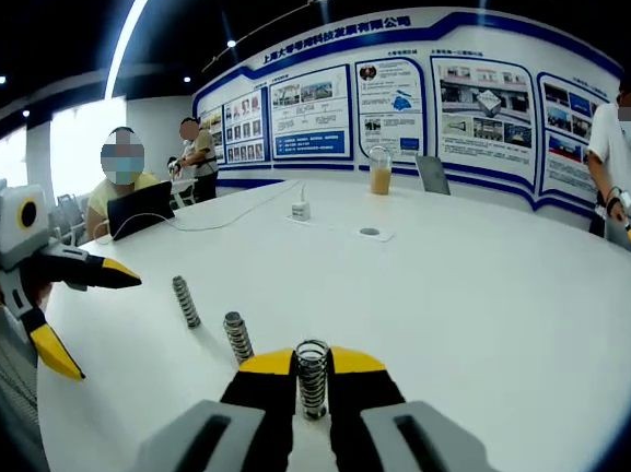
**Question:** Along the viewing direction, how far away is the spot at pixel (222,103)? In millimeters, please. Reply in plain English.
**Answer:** The distance from the camera to the spot at pixel (222,103) is 3189 mm.

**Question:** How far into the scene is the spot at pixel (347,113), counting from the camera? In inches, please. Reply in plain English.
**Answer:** From the viewpoint of this photo, the spot at pixel (347,113) is 82.6 in away.

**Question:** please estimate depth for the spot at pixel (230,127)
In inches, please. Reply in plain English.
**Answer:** From the lens, the spot at pixel (230,127) is about 127.9 in away.

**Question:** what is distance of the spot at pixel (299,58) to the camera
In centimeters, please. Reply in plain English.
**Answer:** Seen from the camera, the spot at pixel (299,58) lies at a depth of 214.1 cm.

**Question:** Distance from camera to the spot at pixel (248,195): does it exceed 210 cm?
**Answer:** nope

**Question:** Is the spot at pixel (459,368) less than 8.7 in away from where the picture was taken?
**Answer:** yep

